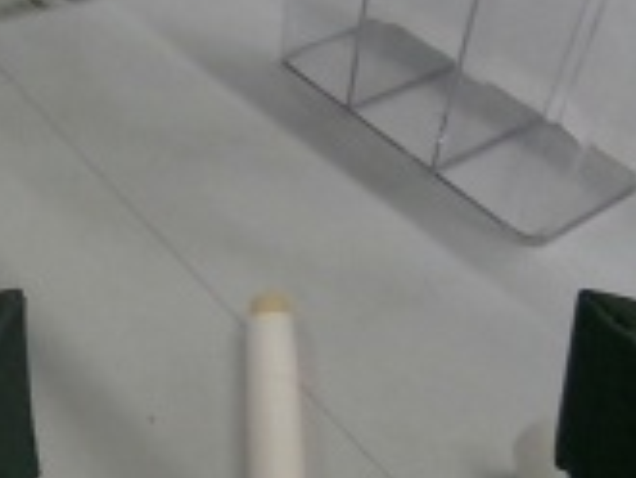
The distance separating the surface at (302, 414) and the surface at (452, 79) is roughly 115 mm.
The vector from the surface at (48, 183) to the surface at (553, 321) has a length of 156 mm.
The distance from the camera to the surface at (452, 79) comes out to 256 mm.
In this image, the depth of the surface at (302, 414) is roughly 197 mm.
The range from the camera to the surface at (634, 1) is 206 mm.
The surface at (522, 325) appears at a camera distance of 235 mm.
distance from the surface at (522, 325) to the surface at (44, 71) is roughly 191 mm
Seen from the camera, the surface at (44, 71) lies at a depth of 304 mm.
